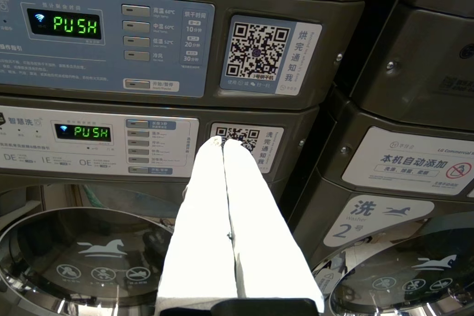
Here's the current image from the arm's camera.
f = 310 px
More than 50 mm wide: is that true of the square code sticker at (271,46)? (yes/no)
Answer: yes
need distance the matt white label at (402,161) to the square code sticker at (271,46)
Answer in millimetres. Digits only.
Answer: 281
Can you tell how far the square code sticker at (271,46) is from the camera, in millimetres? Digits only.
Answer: 340
